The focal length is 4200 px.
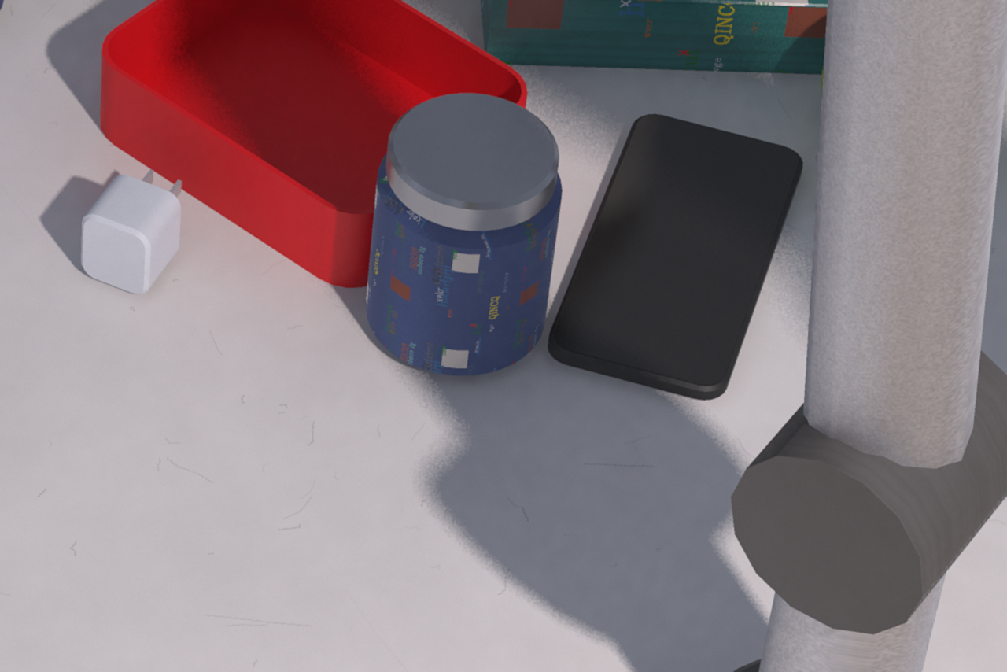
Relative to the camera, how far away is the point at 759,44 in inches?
71.44

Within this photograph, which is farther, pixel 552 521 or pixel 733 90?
pixel 733 90

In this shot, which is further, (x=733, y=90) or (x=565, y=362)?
(x=733, y=90)

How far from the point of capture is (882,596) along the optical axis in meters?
1.39

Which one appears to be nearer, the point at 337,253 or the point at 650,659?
the point at 650,659

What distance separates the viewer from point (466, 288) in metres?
1.64

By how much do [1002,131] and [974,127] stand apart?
21.00 inches

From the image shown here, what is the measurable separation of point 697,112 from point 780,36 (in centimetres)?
5.0

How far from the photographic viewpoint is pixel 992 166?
131.0 cm

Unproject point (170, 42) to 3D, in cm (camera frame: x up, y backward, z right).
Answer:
(12.5, -178.5, -14.2)

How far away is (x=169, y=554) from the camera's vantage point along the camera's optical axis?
1.60 meters

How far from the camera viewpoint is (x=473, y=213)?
1.61 meters

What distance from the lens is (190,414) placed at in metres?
1.65

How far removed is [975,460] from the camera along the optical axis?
1393 millimetres

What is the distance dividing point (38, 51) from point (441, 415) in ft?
0.88

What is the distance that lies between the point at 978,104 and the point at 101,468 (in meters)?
0.47

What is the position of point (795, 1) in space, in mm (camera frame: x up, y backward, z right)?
(144, -1801, 125)
